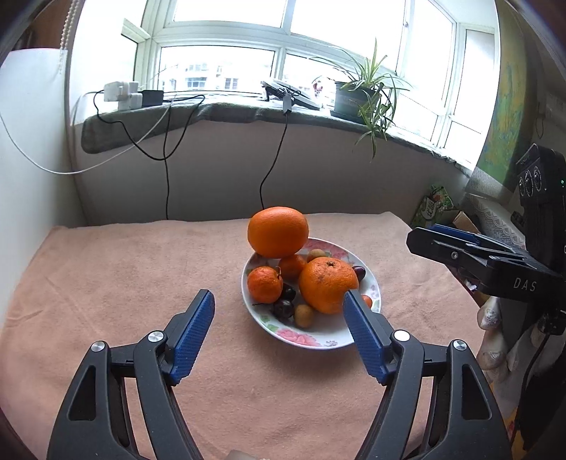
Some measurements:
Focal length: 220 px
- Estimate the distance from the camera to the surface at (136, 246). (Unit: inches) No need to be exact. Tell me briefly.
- It's about 12 in away.
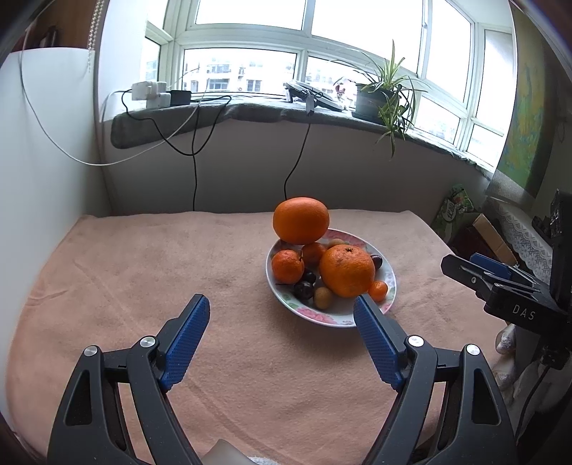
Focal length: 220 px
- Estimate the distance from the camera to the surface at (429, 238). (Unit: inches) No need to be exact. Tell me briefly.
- It's about 17 in away.
